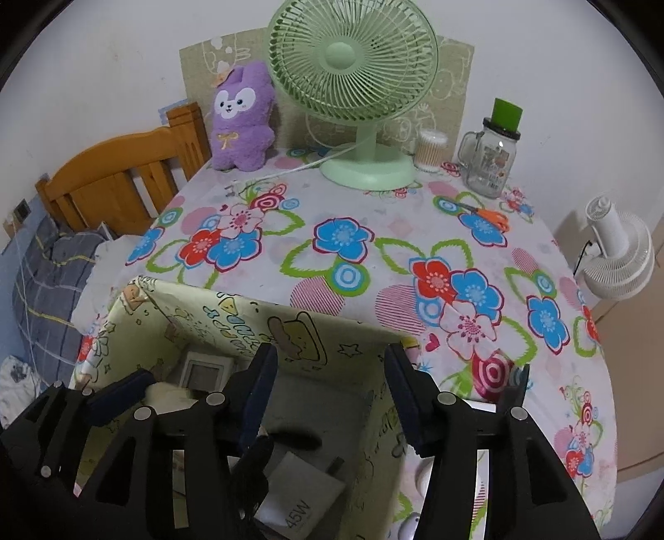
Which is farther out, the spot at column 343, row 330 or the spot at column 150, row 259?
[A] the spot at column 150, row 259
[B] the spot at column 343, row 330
[A]
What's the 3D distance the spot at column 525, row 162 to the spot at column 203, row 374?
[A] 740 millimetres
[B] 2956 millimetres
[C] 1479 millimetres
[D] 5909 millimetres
[A]
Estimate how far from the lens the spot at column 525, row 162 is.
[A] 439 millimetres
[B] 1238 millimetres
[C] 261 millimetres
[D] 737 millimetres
[A]
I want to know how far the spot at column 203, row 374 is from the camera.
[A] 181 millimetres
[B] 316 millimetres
[A]
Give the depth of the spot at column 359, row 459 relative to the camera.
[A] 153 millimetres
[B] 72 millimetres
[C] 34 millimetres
[A]
